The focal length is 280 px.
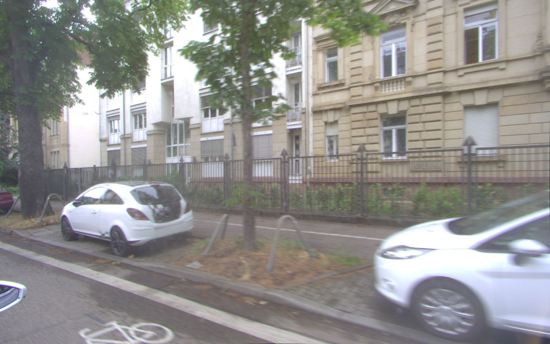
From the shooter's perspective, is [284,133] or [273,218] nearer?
[273,218]

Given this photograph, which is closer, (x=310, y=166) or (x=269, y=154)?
(x=310, y=166)

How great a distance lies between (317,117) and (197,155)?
9.19m

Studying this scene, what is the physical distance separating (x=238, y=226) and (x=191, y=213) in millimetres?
1715

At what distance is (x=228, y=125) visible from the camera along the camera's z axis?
59.8 feet

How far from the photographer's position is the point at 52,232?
8145mm

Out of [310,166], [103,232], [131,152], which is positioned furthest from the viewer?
[131,152]

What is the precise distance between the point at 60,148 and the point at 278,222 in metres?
33.1

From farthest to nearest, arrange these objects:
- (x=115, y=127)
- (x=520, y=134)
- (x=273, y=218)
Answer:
(x=115, y=127), (x=520, y=134), (x=273, y=218)

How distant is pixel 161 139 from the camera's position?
22346 mm

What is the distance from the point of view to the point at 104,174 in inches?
601

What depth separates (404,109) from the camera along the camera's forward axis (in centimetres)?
1262

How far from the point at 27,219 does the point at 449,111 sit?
16.1 meters

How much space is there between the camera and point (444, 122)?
12.0 meters

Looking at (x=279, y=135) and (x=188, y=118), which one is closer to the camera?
(x=279, y=135)

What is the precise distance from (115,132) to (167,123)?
6785 millimetres

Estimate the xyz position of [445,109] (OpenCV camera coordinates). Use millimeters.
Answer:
(7216, -2756, 11970)

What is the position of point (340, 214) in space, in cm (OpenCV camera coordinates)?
(200, 109, 864)

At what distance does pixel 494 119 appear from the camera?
37.0ft

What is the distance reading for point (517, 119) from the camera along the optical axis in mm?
10719

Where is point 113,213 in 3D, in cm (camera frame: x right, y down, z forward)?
(-339, 73, 590)

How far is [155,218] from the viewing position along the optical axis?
591cm

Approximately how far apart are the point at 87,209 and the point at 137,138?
1920 cm
